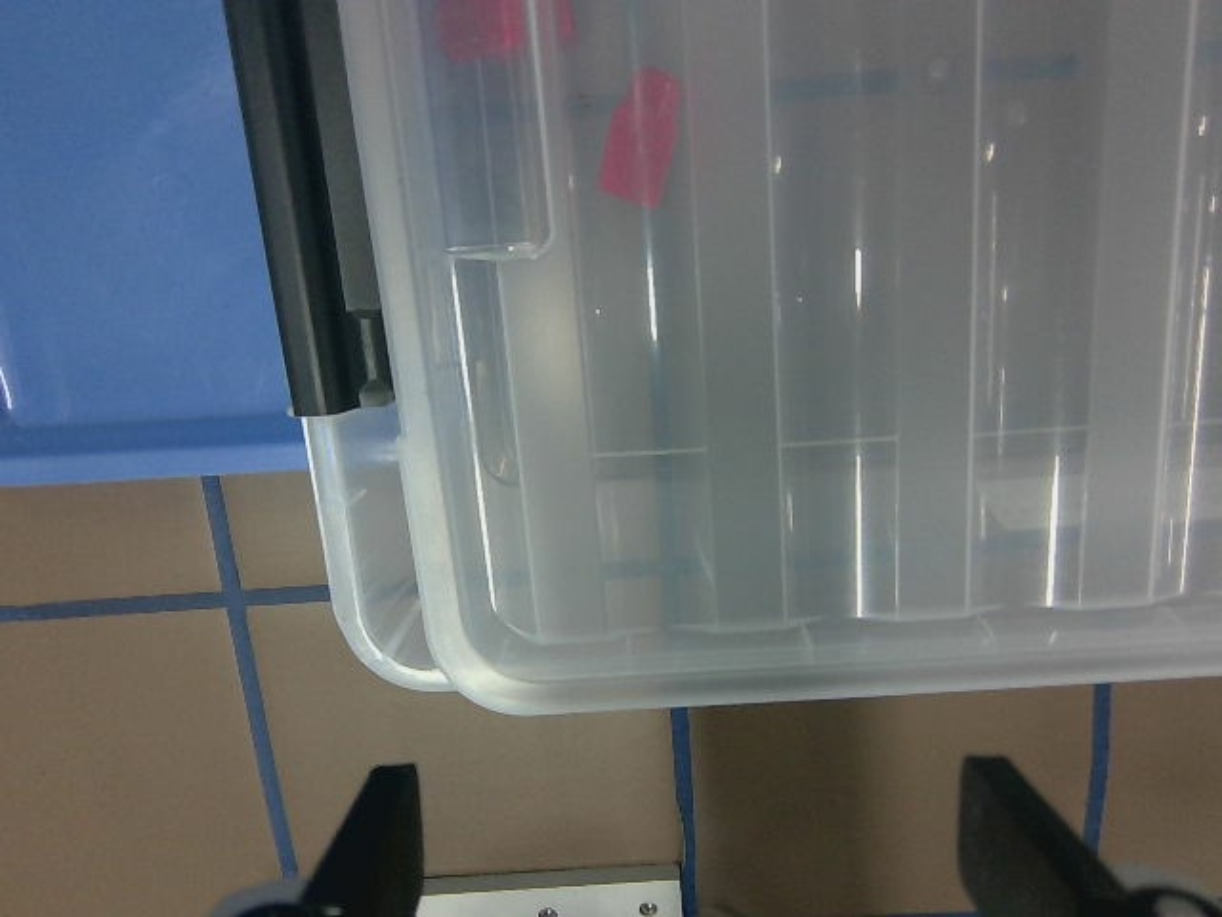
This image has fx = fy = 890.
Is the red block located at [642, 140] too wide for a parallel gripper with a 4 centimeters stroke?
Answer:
no
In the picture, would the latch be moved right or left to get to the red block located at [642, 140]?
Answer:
right
